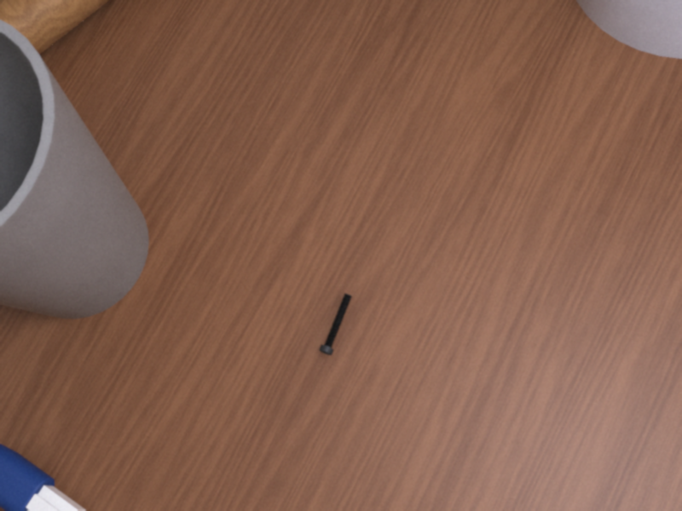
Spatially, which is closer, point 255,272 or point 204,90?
point 255,272

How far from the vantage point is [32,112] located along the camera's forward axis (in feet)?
0.899

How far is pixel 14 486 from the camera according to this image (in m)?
0.281

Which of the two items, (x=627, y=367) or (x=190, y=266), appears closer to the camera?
(x=627, y=367)

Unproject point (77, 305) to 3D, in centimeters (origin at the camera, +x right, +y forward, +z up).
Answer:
(-8.9, 28.8, -1.7)

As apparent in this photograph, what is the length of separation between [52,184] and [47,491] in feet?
0.378

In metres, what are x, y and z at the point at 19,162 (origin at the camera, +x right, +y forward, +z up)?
(-0.113, 0.298, 0.033)

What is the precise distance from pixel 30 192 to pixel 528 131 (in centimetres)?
17.3

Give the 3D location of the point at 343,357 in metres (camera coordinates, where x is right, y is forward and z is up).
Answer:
(0.001, 0.290, -0.035)

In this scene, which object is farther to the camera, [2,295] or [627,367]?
[627,367]

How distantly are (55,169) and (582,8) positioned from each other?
0.201m

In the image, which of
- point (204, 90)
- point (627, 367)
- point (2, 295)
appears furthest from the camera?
point (204, 90)

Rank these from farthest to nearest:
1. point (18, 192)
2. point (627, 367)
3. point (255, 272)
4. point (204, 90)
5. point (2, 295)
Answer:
point (204, 90) > point (255, 272) > point (627, 367) > point (2, 295) > point (18, 192)

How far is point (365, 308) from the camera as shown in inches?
11.56

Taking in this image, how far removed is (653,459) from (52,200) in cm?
19.5

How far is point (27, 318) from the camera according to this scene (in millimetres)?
311

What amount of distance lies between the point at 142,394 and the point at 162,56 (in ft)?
0.436

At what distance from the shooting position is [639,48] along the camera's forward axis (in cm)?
30.7

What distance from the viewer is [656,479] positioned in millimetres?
264

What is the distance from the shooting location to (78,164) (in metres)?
0.237

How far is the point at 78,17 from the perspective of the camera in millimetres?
332

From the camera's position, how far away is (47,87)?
0.221 meters

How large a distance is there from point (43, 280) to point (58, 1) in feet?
0.421
